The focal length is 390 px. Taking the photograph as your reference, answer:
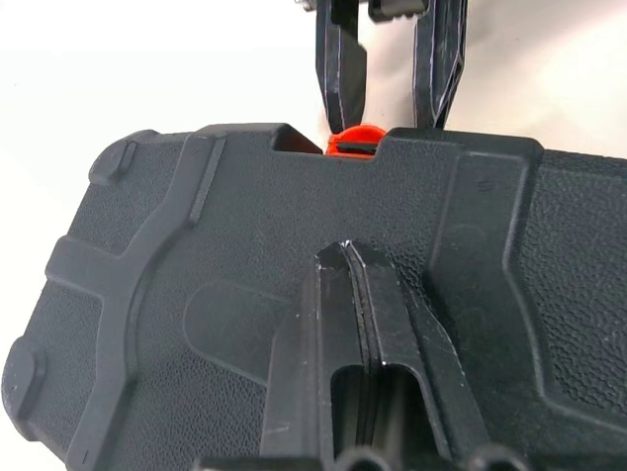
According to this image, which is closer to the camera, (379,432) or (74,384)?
(379,432)

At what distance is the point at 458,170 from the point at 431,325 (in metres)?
0.051

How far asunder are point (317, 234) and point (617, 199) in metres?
0.075

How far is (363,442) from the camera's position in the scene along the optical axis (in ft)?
0.199

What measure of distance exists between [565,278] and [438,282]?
2.8cm

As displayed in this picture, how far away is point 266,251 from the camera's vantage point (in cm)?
12.1

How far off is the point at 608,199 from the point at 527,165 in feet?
0.064

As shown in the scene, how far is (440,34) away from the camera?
13.7 centimetres

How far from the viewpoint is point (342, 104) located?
0.509ft

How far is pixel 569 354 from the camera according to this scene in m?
0.086

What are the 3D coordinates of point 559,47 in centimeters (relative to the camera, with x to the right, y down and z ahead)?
(10.2, -7.8, 16.1)

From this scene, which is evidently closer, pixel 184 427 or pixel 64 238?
pixel 184 427

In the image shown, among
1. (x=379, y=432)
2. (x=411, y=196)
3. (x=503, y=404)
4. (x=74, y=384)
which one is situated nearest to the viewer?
(x=379, y=432)

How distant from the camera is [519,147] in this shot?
101mm

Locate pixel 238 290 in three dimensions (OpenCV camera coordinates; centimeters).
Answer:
(-2.3, 1.7, 11.9)

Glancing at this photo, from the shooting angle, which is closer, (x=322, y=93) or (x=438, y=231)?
(x=438, y=231)

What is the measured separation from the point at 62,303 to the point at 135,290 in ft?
0.155

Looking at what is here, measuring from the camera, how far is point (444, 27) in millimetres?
137

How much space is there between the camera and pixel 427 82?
0.140 m

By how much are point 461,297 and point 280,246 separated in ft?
0.175

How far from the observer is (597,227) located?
91 millimetres

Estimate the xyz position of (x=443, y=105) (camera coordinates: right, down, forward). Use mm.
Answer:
(47, -47, 141)

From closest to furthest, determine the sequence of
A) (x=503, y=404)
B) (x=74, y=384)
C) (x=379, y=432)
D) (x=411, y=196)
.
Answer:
(x=379, y=432), (x=503, y=404), (x=411, y=196), (x=74, y=384)
